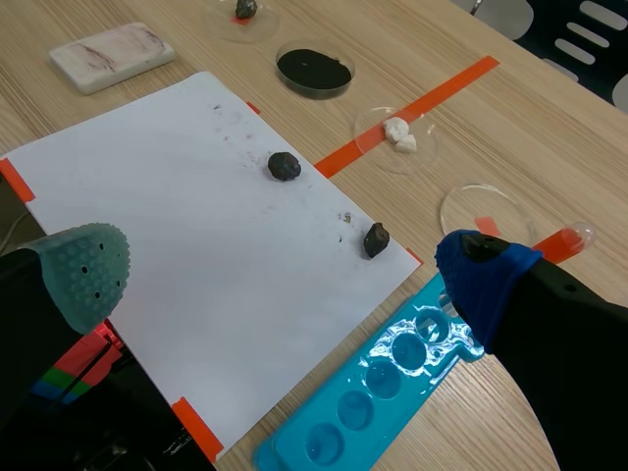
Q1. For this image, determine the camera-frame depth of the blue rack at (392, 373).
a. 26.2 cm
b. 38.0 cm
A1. a

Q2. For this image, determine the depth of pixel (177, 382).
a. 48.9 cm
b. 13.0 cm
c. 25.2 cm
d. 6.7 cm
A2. c

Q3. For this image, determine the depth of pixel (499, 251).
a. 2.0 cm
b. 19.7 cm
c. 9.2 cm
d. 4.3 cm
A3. c

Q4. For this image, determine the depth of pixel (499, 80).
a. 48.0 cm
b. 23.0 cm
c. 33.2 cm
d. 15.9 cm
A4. a

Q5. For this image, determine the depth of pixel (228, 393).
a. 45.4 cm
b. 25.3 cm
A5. b

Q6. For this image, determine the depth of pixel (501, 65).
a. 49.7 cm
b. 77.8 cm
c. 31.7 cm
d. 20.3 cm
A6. a

